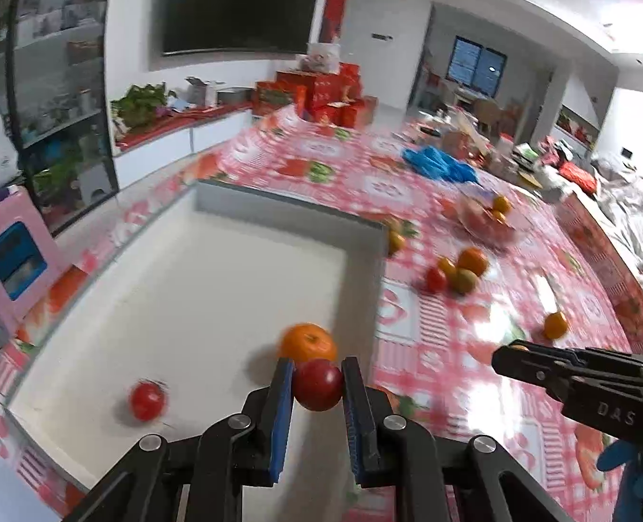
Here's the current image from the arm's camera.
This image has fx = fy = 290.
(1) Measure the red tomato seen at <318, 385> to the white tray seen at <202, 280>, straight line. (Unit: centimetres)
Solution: 17 cm.
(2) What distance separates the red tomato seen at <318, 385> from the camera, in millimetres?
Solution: 105 mm.
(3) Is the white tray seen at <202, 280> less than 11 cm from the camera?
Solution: No.
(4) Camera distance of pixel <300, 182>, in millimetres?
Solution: 411 mm.
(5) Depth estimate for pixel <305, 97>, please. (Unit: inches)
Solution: 80 in.
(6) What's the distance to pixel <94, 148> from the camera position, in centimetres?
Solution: 102 cm.
